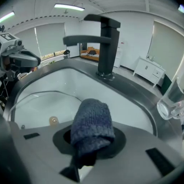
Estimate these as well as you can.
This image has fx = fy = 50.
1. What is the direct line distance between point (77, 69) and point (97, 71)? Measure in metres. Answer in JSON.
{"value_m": 0.10}
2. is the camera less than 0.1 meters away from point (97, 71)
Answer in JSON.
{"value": false}
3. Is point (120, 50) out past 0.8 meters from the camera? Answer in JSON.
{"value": true}
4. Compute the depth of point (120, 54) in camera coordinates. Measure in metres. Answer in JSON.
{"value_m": 1.82}
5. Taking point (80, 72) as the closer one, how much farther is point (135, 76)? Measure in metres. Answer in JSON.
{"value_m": 1.58}
